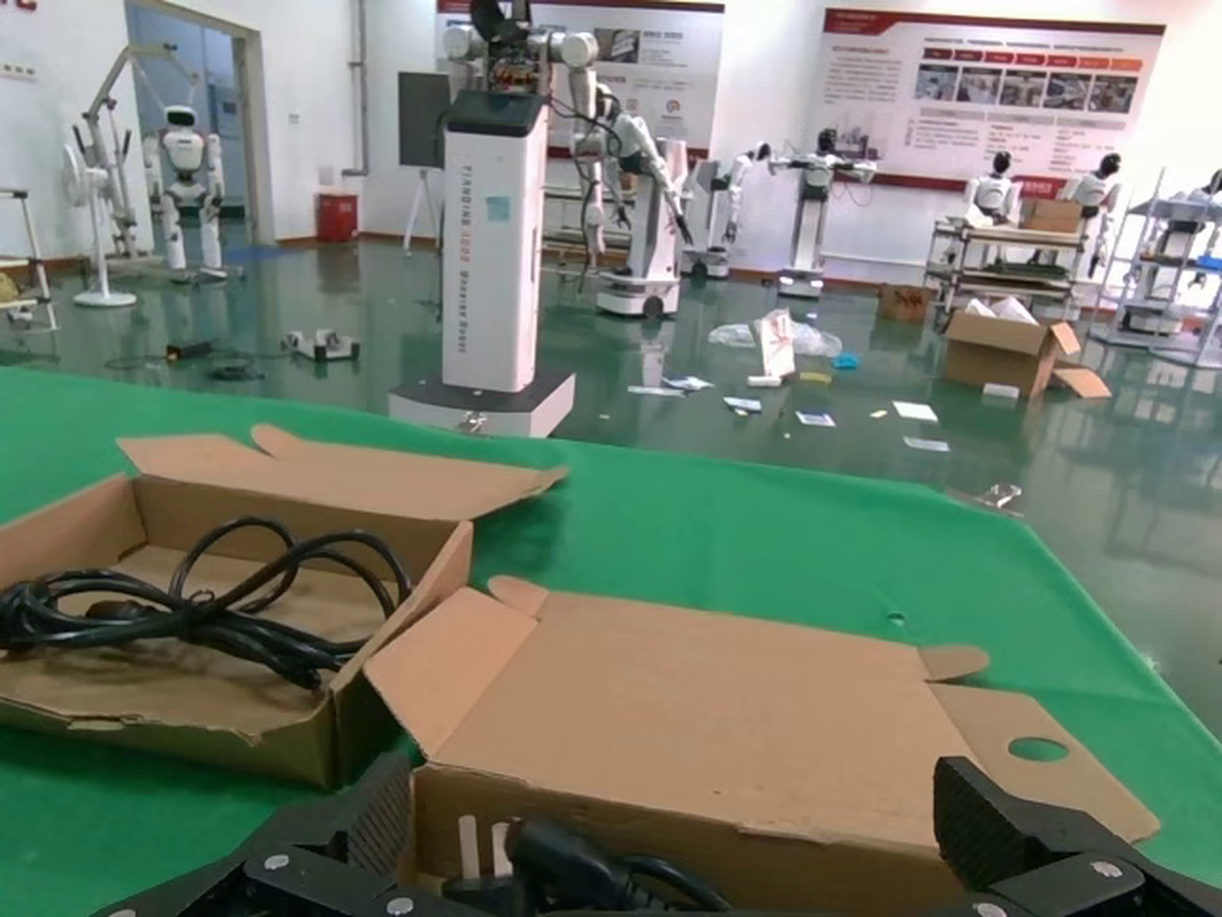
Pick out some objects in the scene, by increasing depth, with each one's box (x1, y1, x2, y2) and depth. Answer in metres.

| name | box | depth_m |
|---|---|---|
| open brown cardboard box | [367, 579, 1157, 915] | 0.315 |
| open brown cardboard box | [0, 426, 565, 785] | 0.382 |
| coiled black cable | [0, 516, 412, 690] | 0.394 |
| white robot | [390, 0, 603, 436] | 2.443 |
| open brown cardboard box | [945, 309, 1111, 397] | 4.506 |
| white standing fan | [61, 145, 137, 308] | 4.688 |
| clear plastic bag | [708, 323, 844, 357] | 4.992 |
| white robot | [143, 105, 227, 283] | 5.312 |
| white robot | [596, 86, 691, 317] | 5.474 |
| white robot | [1058, 153, 1121, 283] | 5.906 |
| red and white poster | [815, 8, 1165, 197] | 6.065 |
| white robot | [964, 151, 1022, 225] | 6.100 |
| red and white poster | [435, 0, 724, 151] | 6.239 |
| white robot | [769, 128, 876, 298] | 6.606 |
| white robot | [682, 143, 771, 279] | 6.644 |
| red box | [317, 193, 359, 243] | 6.739 |

